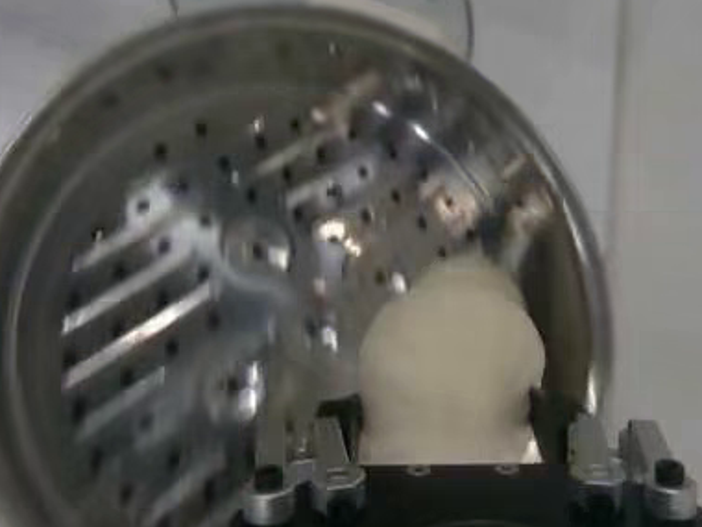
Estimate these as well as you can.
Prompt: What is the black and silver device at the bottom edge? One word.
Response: Gripper

Prompt: From the camera's point of view, is the point located at (178, 289) or the spot at pixel (658, 47) farther away?
Response: spot at pixel (658, 47)

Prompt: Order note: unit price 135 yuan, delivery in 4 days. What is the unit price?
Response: 135 yuan

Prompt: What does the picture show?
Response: A robot gripper is at a pale, rounded item in a shiny, round metal pan with holes, on a light surface.

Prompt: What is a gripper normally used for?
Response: It is used to grasp and hold objects.

